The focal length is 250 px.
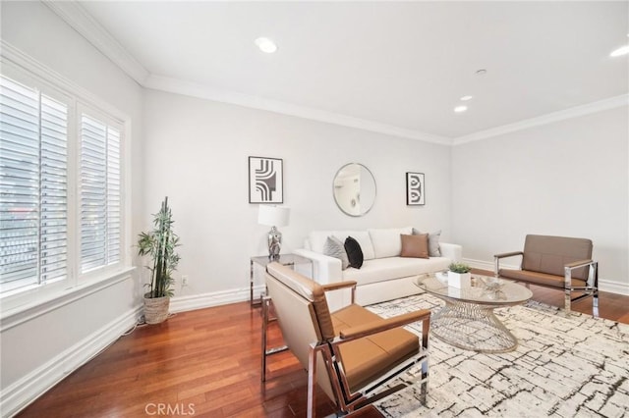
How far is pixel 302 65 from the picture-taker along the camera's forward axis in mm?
2650

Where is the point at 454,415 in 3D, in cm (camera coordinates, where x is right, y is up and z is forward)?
(81, -120, 146)

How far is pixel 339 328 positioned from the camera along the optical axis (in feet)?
5.41

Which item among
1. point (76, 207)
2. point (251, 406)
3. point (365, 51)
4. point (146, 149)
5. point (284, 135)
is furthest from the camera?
point (284, 135)

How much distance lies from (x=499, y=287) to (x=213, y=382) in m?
2.63

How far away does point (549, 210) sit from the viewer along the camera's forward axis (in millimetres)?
4125

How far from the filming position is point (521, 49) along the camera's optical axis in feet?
7.81

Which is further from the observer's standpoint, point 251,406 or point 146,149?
point 146,149

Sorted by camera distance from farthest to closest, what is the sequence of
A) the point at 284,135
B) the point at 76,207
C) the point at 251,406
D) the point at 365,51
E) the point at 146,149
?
the point at 284,135 > the point at 146,149 > the point at 365,51 > the point at 76,207 > the point at 251,406

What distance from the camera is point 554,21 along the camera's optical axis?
2018 millimetres

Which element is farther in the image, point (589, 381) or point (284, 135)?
point (284, 135)

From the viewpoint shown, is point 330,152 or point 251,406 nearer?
point 251,406

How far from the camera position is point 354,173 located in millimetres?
4301

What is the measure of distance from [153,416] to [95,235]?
1.54 m

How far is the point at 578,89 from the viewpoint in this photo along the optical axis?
10.5ft

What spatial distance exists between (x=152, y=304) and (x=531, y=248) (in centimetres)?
478

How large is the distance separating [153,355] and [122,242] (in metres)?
1.16

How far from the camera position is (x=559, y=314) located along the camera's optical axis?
9.18ft

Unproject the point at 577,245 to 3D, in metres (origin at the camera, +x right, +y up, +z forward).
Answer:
(3.29, -0.46, 3.15)

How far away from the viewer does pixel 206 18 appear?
2.01 m

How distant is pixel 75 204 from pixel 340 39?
2.57 m

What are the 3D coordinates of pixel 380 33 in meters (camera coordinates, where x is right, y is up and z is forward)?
(0.57, 1.51, 2.17)

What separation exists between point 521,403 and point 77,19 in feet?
13.3
